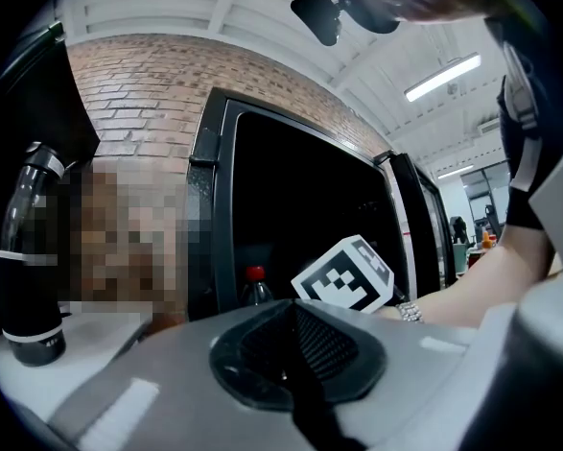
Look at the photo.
The distance from the camera to the bottle near (x=256, y=283) is 21 cm.
The distance from the camera to point (x=316, y=96) is 101 cm.
The distance from the camera to point (x=365, y=155) is 25 cm.
The distance from the camera to point (x=175, y=174) is 41 cm.
The distance from the camera to point (x=198, y=203) is 9 cm.
The distance from the camera to point (x=388, y=123) is 193 cm.
The photo places point (x=405, y=137) at a depth of 199 cm.
In this image, the depth of point (x=259, y=299) is roughly 20 cm.
